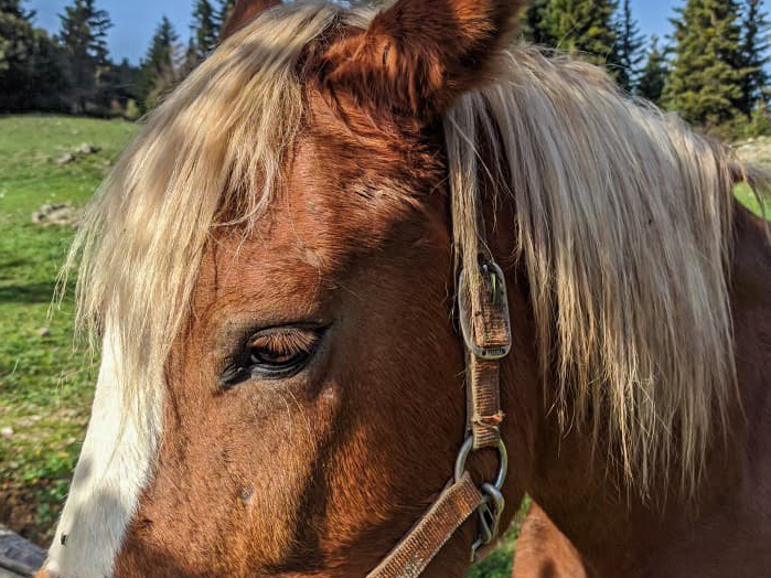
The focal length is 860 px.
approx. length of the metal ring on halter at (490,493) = 0.075 m
